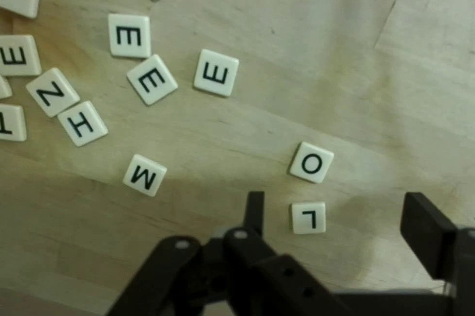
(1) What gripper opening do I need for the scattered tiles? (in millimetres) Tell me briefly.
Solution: Probably around 20 mm.
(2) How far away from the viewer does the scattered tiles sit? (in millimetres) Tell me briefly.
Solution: Estimated at 183 mm.
